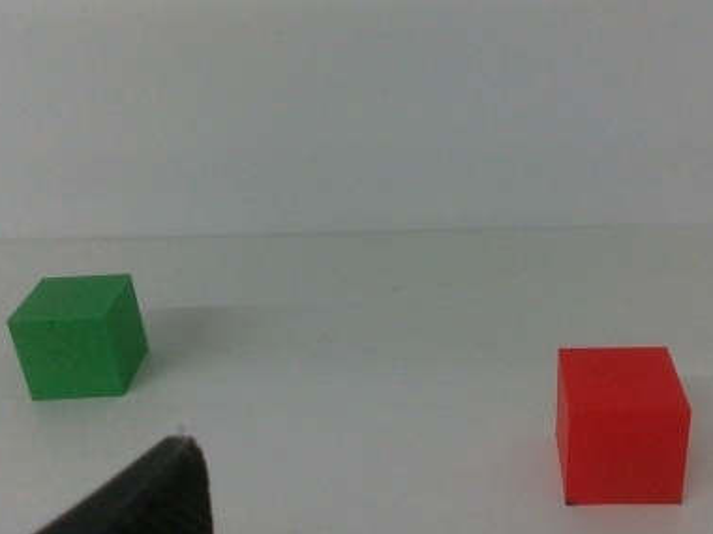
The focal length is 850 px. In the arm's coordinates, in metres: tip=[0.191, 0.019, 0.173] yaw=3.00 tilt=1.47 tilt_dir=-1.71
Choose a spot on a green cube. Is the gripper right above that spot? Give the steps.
Green cube: pixel (75, 336)
Where the gripper would land: below the image
Error right in the image ≈ -0.193 m
Error up in the image ≈ 0.295 m
Image right, in the arm's axes = (cos(yaw), sin(yaw)) = (cos(3.00), sin(3.00)) = (-0.990, 0.141)
Image up, in the arm's axes = (-sin(yaw), cos(yaw)) = (-0.141, -0.990)
Move = error right × image right + error up × image up = -0.193 × (-0.990, 0.141) + 0.295 × (-0.141, -0.990) = (0.149, -0.319) m
Goal = tip + move = (0.191, 0.019) + (0.149, -0.319) = (0.340, -0.300) m
Distance to move = √(0.149² + (-0.319)²) = 0.352 m
Lined up (within 0.02 m)? 0.352 ≥ 0.02, so no
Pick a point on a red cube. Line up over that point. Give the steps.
Red cube: pixel (621, 424)
Where the gripper would land: below the image
Error right in the image ≈ 0.073 m
Error up in the image ≈ 0.195 m
Image right, in the arm's axes = (cos(yaw), sin(yaw)) = (cos(3.00), sin(3.00)) = (-0.990, 0.141)
Image up, in the arm's axes = (-sin(yaw), cos(yaw)) = (-0.141, -0.990)
Move = error right × image right + error up × image up = 0.073 × (-0.990, 0.141) + 0.195 × (-0.141, -0.990) = (-0.100, -0.183) m
Goal = tip + move = (0.191, 0.019) + (-0.100, -0.183) = (0.091, -0.164) m
Distance to move = √((-0.100)² + (-0.183)²) = 0.209 m
Lined up already (within 0.02 m)? 0.209 ≥ 0.02, so no
